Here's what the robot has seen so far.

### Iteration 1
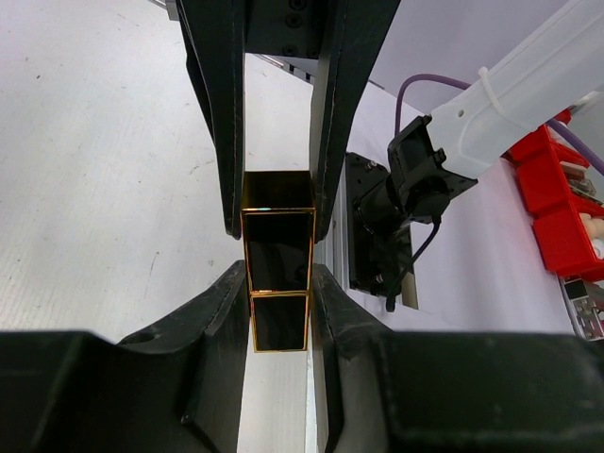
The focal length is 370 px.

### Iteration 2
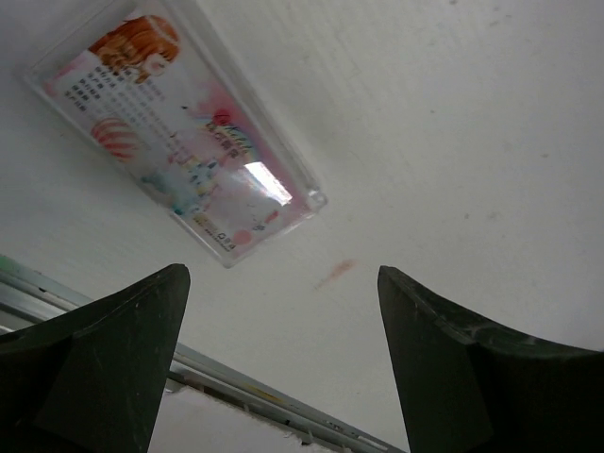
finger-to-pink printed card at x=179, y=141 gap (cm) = 6.9

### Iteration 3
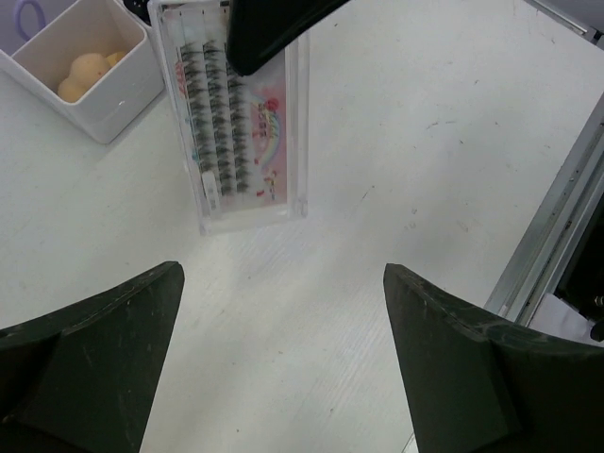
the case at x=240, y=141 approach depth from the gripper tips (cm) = 6.1
